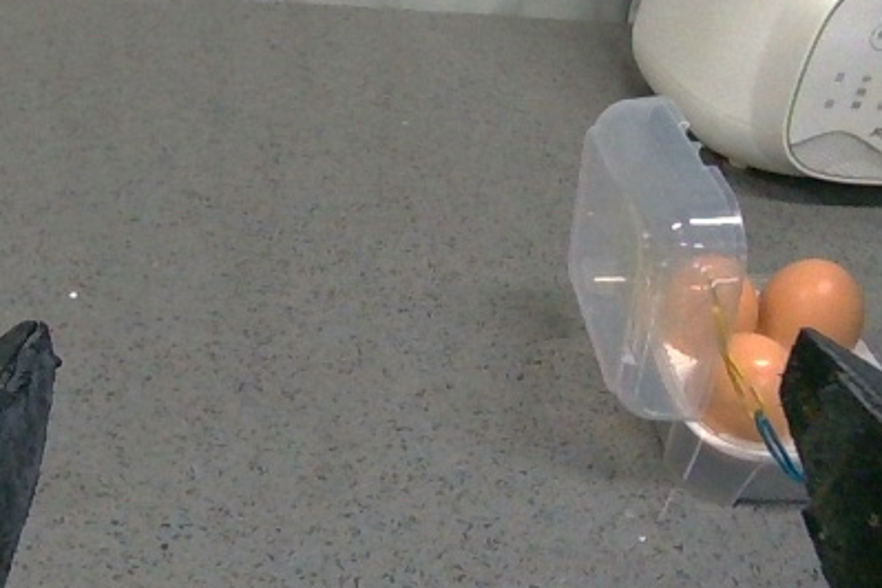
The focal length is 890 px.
1. How far apart sideways are the gripper tips and the egg located at (819, 295), and in what direction (inches)? Answer in JSON. Positive means left.
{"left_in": -7.7}
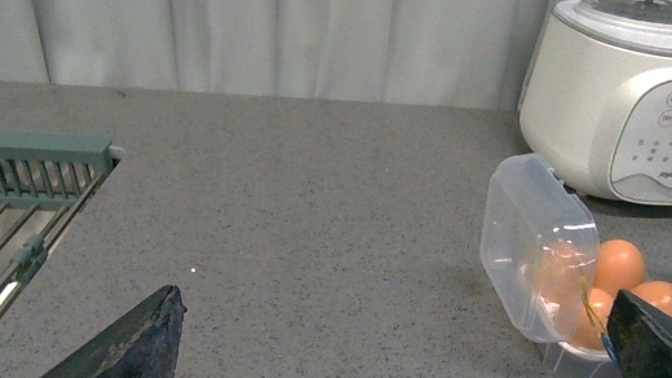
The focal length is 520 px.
2. How far apart sideways are the gripper tips and the egg located at (663, 295), and in what direction (inches)? Answer in JSON. Positive means left.
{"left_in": -7.9}
